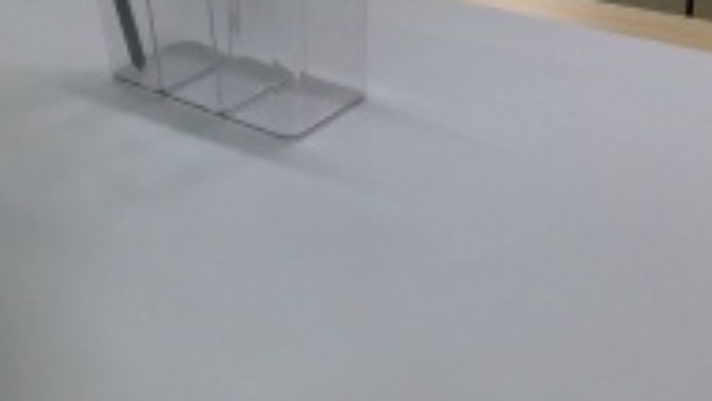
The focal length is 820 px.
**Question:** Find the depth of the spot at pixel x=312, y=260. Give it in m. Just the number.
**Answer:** 0.282

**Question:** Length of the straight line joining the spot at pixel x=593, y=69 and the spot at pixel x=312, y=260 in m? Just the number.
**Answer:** 0.201

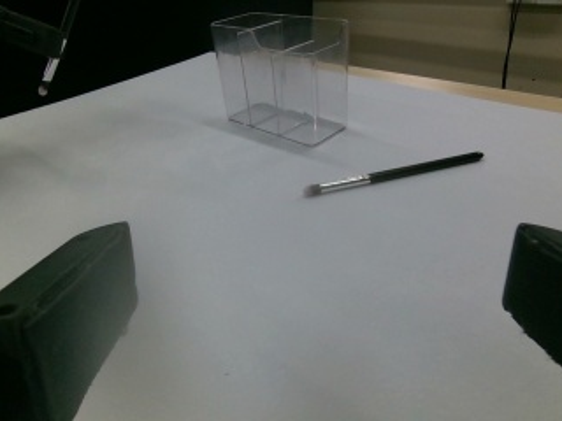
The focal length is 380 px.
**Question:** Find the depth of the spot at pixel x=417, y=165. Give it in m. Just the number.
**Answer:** 0.304

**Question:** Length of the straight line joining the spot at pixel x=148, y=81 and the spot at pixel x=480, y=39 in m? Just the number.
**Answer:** 1.240

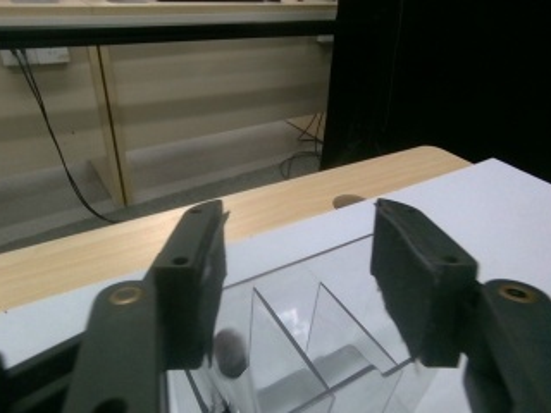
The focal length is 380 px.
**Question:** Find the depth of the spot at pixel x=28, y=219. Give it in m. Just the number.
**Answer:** 1.397

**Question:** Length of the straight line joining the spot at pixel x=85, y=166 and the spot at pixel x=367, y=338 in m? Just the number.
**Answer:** 1.712

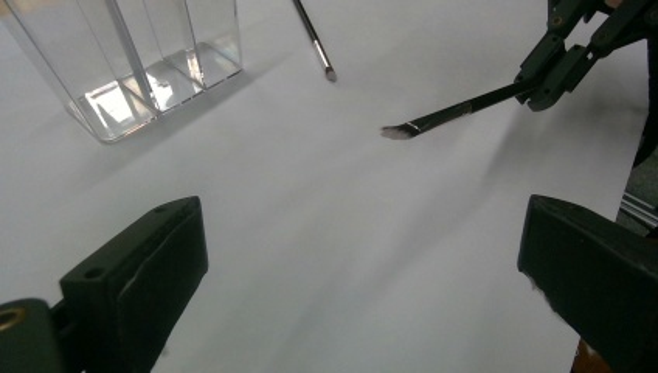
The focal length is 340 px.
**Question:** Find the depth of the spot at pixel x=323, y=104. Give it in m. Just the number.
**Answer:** 0.278

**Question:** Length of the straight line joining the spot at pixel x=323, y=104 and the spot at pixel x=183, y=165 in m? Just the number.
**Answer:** 0.119

